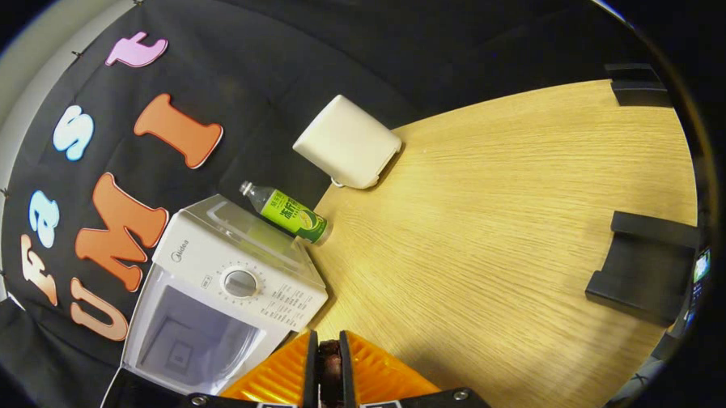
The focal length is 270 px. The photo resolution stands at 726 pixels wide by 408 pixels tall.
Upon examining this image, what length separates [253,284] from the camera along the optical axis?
266 millimetres

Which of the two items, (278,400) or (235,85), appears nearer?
(278,400)

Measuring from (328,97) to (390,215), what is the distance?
0.579 m

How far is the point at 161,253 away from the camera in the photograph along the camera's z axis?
0.225m

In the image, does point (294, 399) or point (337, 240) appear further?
point (337, 240)

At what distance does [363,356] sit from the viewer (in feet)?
0.339

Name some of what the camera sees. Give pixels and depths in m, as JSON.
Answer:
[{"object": "white microwave oven", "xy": [225, 293], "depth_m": 0.258}, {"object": "cream appliance", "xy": [347, 141], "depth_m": 0.394}, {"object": "green bottle", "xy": [286, 212], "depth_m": 0.459}]

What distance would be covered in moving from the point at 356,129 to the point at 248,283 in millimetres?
298

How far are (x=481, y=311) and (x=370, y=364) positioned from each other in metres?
0.097

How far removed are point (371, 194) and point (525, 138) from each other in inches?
11.21

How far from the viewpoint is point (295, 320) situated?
0.965 feet

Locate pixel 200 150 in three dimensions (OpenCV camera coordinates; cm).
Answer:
(-46.6, -18.8, 63.2)

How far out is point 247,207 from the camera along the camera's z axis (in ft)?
2.297

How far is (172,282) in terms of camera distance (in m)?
0.259

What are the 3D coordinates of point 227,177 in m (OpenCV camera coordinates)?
(-0.390, -0.092, 0.672)

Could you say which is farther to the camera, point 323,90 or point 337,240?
point 323,90

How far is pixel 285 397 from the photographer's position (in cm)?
6.6

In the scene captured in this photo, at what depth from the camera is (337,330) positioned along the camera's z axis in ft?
0.873
